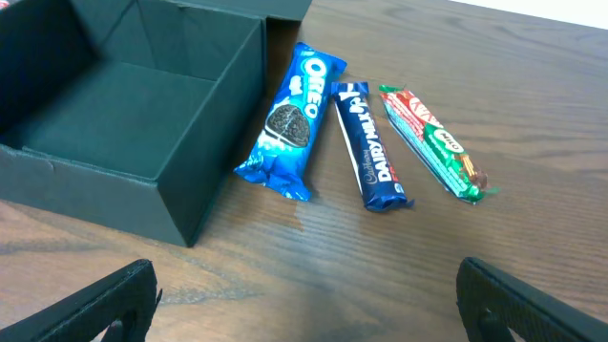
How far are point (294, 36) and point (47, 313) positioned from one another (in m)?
0.39

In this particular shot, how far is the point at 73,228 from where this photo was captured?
217 millimetres

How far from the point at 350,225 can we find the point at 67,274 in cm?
19.5

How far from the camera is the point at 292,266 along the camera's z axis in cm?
21.5

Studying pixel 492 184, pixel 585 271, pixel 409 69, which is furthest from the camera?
pixel 409 69

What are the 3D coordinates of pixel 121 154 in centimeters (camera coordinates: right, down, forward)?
(-15.4, -1.4, 25.9)

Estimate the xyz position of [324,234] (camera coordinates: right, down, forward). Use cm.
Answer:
(1.6, 4.7, 23.2)

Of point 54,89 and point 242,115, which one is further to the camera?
point 54,89

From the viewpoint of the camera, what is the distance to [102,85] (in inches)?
12.10

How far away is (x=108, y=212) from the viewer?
19.4 cm

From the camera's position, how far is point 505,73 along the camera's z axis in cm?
38.7

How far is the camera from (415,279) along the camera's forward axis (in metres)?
0.22

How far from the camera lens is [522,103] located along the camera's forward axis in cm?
35.1

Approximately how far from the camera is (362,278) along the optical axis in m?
0.21

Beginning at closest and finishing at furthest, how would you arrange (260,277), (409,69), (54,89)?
(260,277), (54,89), (409,69)

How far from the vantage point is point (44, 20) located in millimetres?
272

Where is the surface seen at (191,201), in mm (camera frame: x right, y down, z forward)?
(-74, 20, 203)

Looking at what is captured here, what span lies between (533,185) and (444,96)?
0.418 feet

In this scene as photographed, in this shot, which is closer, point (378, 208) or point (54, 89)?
point (378, 208)

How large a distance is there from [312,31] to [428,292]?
1.120 ft

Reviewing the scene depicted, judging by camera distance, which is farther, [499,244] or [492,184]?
[492,184]

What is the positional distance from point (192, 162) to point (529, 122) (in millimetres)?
344

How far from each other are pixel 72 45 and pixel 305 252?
307 millimetres
